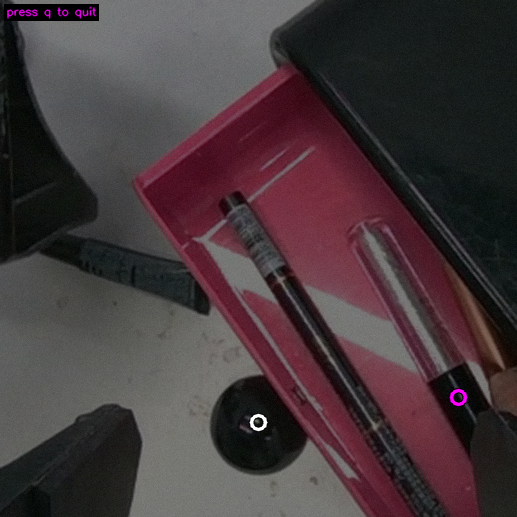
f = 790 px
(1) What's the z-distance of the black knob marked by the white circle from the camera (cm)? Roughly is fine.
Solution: 23 centimetres
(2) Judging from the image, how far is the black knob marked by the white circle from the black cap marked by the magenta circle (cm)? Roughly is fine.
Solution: 6 centimetres
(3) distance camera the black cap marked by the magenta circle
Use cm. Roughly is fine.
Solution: 24 centimetres
